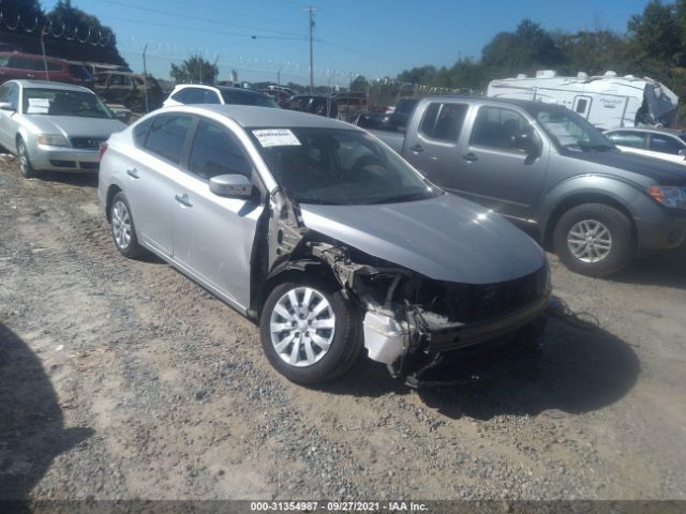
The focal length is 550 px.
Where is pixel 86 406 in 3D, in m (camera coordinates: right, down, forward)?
(-1.50, 0.87, 3.23)

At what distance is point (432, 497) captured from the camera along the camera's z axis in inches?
107

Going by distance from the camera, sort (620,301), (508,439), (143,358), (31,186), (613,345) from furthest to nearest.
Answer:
(31,186) → (620,301) → (613,345) → (143,358) → (508,439)

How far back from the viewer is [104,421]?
3.11 metres

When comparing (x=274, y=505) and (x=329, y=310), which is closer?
(x=274, y=505)

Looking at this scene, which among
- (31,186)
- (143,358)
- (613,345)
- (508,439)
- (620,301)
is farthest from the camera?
(31,186)

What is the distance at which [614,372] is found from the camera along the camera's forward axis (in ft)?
13.4

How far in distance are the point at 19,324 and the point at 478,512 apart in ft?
11.4

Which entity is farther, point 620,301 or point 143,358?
point 620,301

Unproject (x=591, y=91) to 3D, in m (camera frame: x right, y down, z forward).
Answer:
(8.12, -5.42, 18.12)

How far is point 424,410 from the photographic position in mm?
3424

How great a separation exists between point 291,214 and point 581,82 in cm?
1800

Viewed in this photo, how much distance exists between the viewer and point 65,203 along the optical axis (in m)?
7.80

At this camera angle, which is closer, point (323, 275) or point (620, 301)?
point (323, 275)

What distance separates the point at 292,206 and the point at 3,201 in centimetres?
587

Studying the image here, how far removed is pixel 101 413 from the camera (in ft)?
10.4

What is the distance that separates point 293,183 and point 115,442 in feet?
6.50

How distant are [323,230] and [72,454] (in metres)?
1.86

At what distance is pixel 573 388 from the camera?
3803 mm

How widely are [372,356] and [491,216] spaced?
1704mm

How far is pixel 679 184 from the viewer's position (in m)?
5.92

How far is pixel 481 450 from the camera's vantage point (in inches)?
122

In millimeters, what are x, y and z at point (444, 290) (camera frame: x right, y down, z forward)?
(591, 197, 3234)
